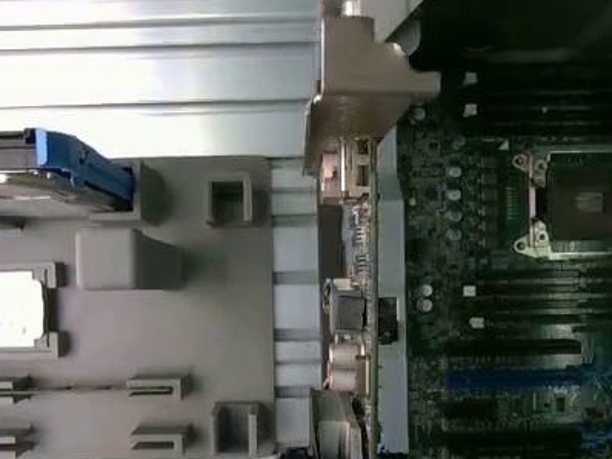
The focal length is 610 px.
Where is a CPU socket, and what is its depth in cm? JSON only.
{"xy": [589, 190], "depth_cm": 39.8}
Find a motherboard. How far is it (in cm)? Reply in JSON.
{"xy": [606, 339], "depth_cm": 40.2}
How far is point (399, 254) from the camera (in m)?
0.252
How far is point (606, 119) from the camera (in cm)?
39.8
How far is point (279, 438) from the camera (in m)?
0.420
